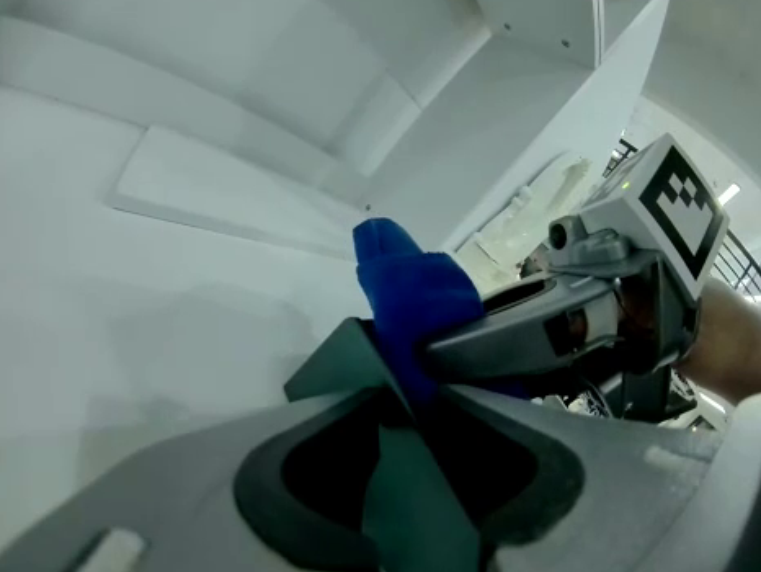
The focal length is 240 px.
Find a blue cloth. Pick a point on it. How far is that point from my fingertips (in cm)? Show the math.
Where the fingertips would meet: pixel (417, 378), depth ≈ 11.0 cm
Blue cloth: pixel (418, 293), depth ≈ 12.8 cm
Forward = object depth − fingertip depth = 12.8 − 11.0 = 1.8 cm
Right of the fingertips ≈ 0.2 cm
Down from the fingertips ≈ -3.9 cm
Straight-line distance = √(forward² + right² + down²) = √(1.8² + 0.2² + (-3.9)²) = 4.3 cm
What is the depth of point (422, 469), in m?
0.096
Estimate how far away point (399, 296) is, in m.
0.128
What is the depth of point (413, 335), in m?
0.127
